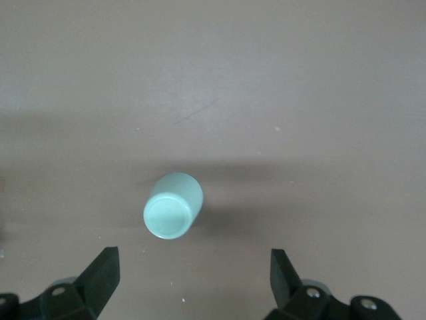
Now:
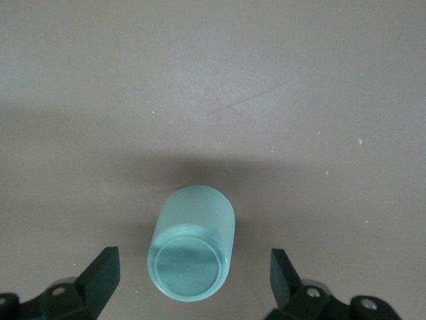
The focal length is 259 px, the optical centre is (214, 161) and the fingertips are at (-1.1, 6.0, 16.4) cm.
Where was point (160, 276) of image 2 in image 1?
[151, 225]
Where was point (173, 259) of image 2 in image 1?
[158, 214]
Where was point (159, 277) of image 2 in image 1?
[151, 226]
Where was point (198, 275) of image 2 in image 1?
[174, 221]
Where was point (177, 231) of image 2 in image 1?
[160, 197]
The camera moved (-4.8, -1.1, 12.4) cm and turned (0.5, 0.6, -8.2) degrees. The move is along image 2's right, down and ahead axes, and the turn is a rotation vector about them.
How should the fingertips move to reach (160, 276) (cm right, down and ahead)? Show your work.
Same point in image 1: (151, 225)
Lens distortion: small
With the camera's turn undone = (151, 225) rotated by (-0.5, -0.6, 8.2) degrees = (139, 218)
Parallax in y = 218 − 276 = -58 px
Pixels from centre = 218 − 161 = 57 px
Depth = (focal length × move down − pixels from centre × move ahead) ÷ parallax = (259 × (-1.1) − 57 × 12.4) ÷ (-58) = (-284.9 − 706.8) ÷ (-58) = -991.7 ÷ (-58) = 17.1 cm
Right of the camera = (x − centre x) × depth ÷ focal length = (160 − 214) × 17.1 ÷ 259 = -3.6 cm
Down from the camera = (y − centre y) × depth ÷ focal length = (276 − 161) × 17.1 ÷ 259 = 7.6 cm
Offset = (right, down, depth) − fingertips = (-3.6, 7.6, 17.1) − (-1.1, 6.0, 16.4) = (-2.5, 1.6, 0.7) cm
If I closed now, would that point be between the fingertips? maybe
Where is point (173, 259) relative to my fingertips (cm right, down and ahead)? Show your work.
Same point in image 1: (158, 214)
Lens distortion: small
With the camera's turn undone = (158, 214) rotated by (-0.5, -0.6, 8.2) degrees = (148, 208)
Parallax in y = 208 − 259 = -51 px
Pixels from centre = 208 − 161 = 47 px
Depth = (focal length × move down − pixels from centre × move ahead) ÷ parallax = (259 × (-1.1) − 47 × 12.4) ÷ (-51) = (-284.9 − 582.8) ÷ (-51) = -867.7 ÷ (-51) = 17.0 cm
Right of the camera = (x − centre x) × depth ÷ focal length = (173 − 214) × 17.0 ÷ 259 = -2.7 cm
Down from the camera = (y − centre y) × depth ÷ focal length = (259 − 161) × 17.0 ÷ 259 = 6.4 cm
Offset = (right, down, depth) − fingertips = (-2.7, 6.4, 17.0) − (-1.1, 6.0, 16.4) = (-1.6, 0.4, 0.6) cm
If I closed now, would that point be between the fingertips? maybe
